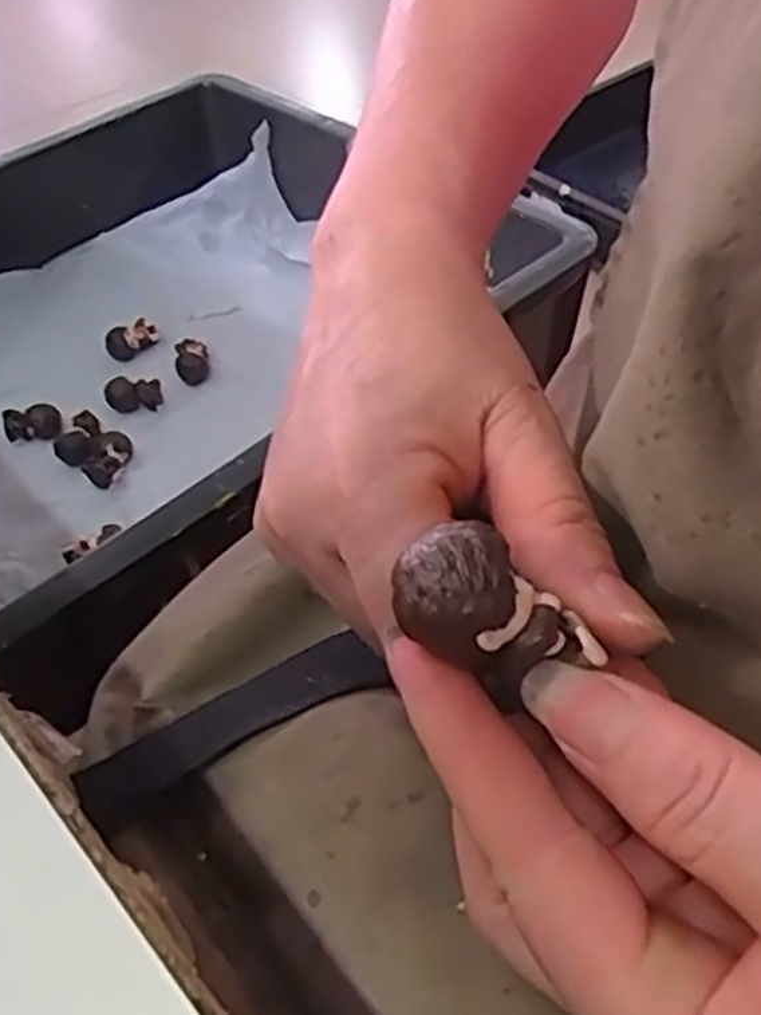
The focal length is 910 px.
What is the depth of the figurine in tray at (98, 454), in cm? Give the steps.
Edges: (58, 434), (118, 479)
Actual span ~ 5.1 cm
Apparent span = sqrt((118 - 58)**2 + (479 - 434)**2) = 75 px
Distance = focal length * actual span / apparent span = 910 * 5.1 / 75 = 61.9 cm
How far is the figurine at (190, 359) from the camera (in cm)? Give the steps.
Edges: (192, 338), (192, 386)
Actual span ~ 3.6 cm
Apparent span = 386 - 338 = 48 px
Distance = focal length * actual span / apparent span = 910 * 3.6 / 48 = 68.2 cm
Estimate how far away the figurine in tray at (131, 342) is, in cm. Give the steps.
Edges: (106, 349), (157, 331)
Actual span ~ 4.2 cm
Apparent span = sqrt((157 - 106)**2 + (349 - 331)**2) = 54 px
Distance = focal length * actual span / apparent span = 910 * 4.2 / 54 = 70.8 cm
